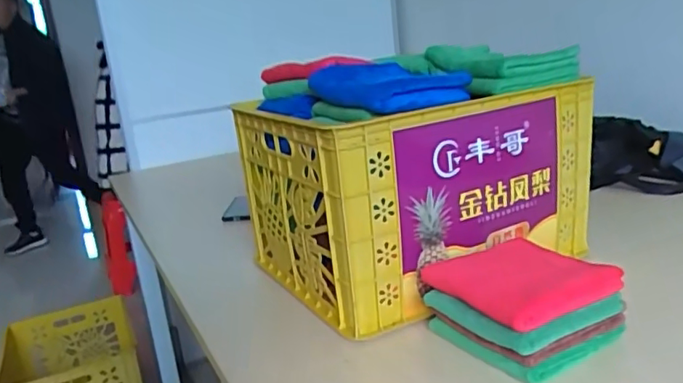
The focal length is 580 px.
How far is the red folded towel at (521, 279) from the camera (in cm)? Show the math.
Endpoints: (420, 272), (622, 287)
Actual size ≈ 23.9 cm
Apparent size = √((622 − 420)² + (287 − 272)²) = 203 px
Depth = focal length × actual size ÷ apparent size = 580 × 23.9 ÷ 203 = 68.3 cm
